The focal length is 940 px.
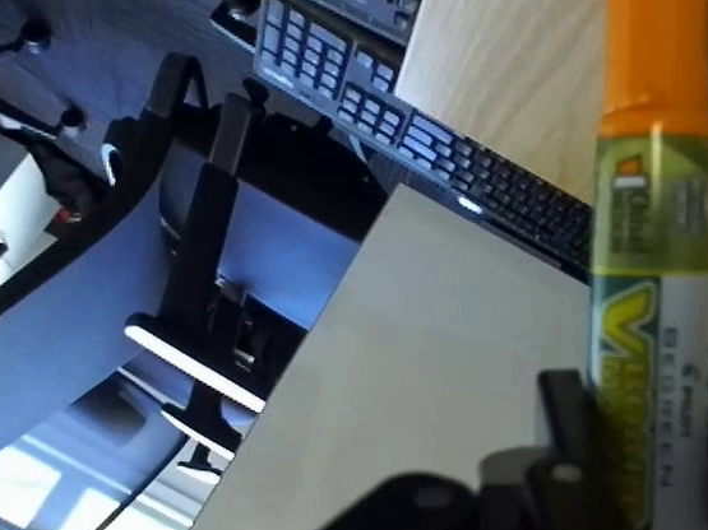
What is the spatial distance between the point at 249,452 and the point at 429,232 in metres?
0.220

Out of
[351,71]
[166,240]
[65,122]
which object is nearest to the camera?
[351,71]

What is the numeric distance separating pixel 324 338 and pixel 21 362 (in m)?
0.850

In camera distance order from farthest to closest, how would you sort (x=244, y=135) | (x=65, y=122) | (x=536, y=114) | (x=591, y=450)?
(x=65, y=122)
(x=244, y=135)
(x=536, y=114)
(x=591, y=450)

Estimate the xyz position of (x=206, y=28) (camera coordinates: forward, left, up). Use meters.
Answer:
(2.012, 0.296, 0.483)

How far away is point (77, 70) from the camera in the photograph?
249.4 cm

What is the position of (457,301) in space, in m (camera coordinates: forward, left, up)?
(0.714, -0.080, -0.028)

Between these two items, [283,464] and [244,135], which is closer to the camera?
[283,464]

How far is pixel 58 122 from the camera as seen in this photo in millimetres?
2850

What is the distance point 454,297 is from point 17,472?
303.5 centimetres

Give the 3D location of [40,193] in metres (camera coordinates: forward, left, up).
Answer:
(3.256, 1.013, 0.230)

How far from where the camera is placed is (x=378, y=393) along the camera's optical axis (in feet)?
2.193

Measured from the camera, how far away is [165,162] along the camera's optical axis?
132.7cm

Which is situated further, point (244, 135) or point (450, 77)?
point (244, 135)

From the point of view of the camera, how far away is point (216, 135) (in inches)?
50.47

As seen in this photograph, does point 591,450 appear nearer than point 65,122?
Yes

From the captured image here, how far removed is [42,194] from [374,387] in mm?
2826

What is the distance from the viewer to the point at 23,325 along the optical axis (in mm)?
1291

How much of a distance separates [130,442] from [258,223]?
1734 mm

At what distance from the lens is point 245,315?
1817 mm

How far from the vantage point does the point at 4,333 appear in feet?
4.196

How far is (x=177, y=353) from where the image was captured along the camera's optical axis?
45.46 inches

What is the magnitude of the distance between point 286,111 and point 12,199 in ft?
5.930
